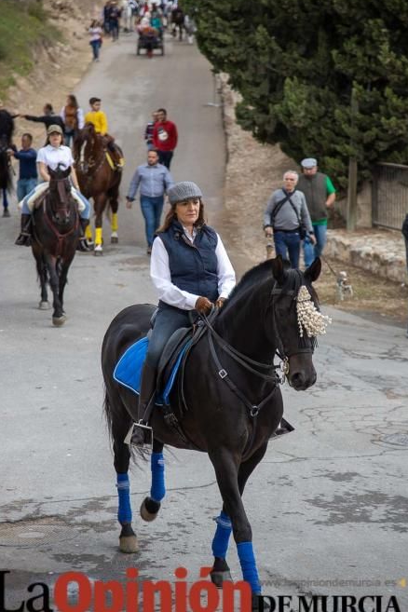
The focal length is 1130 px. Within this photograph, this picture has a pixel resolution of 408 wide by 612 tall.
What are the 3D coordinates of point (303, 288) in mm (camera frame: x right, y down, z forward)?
(644, -115, 7315)

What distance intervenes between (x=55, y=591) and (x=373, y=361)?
850cm

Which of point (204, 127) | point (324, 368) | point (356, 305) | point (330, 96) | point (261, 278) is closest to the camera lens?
point (261, 278)

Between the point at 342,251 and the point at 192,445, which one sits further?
the point at 342,251

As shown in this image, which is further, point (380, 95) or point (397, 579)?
point (380, 95)

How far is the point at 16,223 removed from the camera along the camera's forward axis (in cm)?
2653

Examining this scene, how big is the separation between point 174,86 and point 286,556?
129ft

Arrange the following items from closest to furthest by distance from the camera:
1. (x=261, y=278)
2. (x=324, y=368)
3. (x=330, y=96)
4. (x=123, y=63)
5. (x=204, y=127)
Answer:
(x=261, y=278)
(x=324, y=368)
(x=330, y=96)
(x=204, y=127)
(x=123, y=63)

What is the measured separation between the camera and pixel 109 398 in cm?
942

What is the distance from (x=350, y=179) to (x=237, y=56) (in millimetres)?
4054

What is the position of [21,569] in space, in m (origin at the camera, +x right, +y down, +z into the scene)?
(-1.36, 1.97, 8.40)

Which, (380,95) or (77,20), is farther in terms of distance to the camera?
(77,20)

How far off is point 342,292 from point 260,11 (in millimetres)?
7896

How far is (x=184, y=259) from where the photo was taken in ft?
27.4

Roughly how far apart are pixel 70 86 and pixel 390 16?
80.2 ft

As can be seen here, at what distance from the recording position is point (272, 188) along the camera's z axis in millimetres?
28945

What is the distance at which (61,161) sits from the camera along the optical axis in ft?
60.4

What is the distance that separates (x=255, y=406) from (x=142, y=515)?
195 centimetres

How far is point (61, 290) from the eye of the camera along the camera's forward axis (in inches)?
697

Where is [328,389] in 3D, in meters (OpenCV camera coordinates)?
(1.55, 1.04, 14.04)

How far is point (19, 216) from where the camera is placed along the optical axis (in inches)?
1075

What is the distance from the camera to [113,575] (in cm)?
833

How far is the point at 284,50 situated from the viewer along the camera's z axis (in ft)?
81.2
